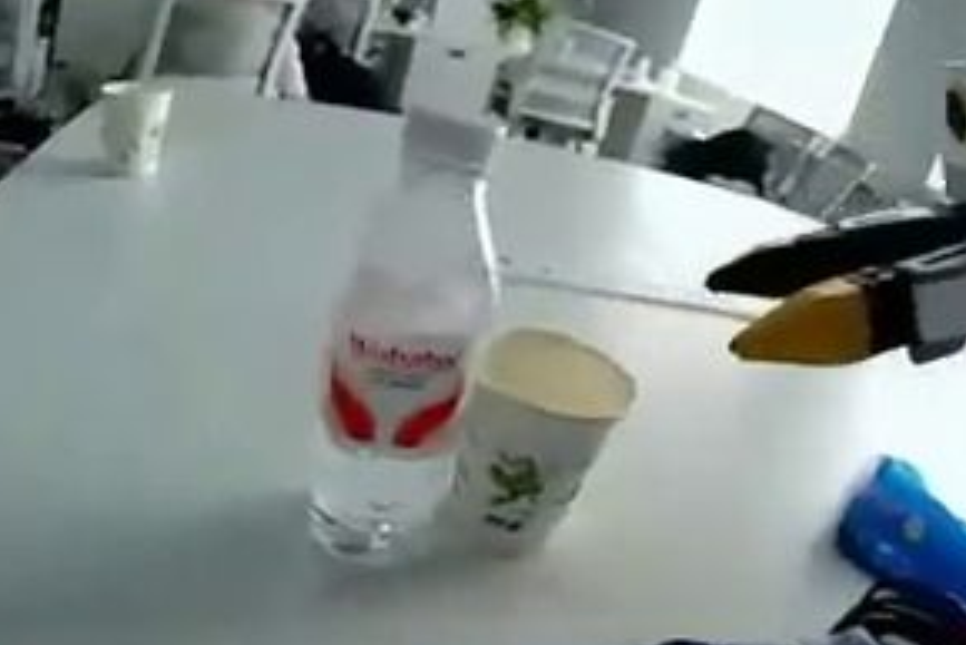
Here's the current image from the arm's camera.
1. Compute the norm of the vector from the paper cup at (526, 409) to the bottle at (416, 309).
6.6cm.
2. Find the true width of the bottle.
4.7cm.
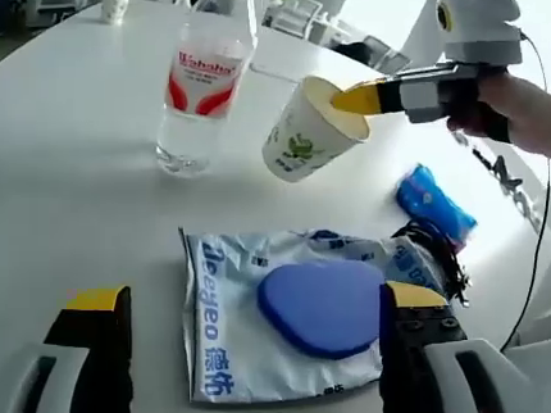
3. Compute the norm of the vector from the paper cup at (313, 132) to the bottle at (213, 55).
9.5cm.
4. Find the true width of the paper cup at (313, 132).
7.8cm.
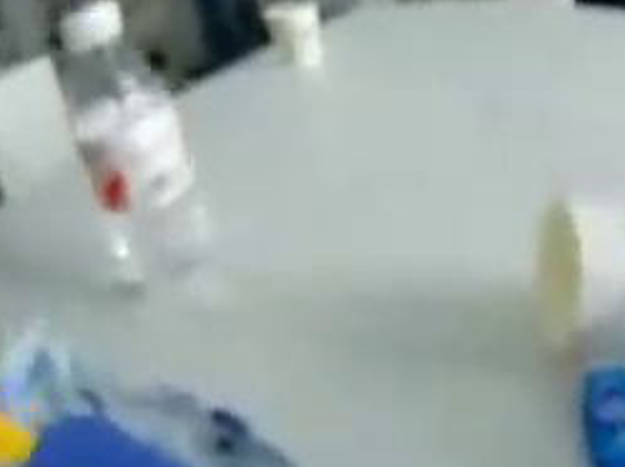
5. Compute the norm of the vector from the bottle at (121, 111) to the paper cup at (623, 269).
24.8cm.
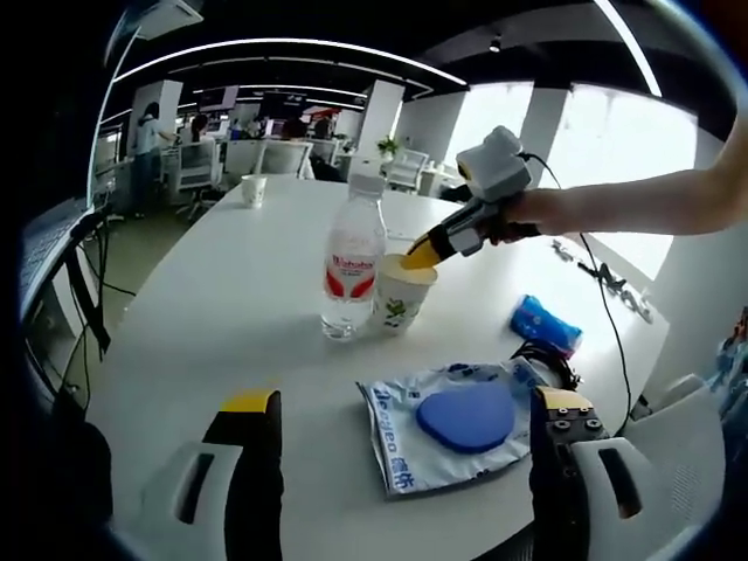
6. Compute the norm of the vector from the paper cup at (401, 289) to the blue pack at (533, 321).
26.1cm.
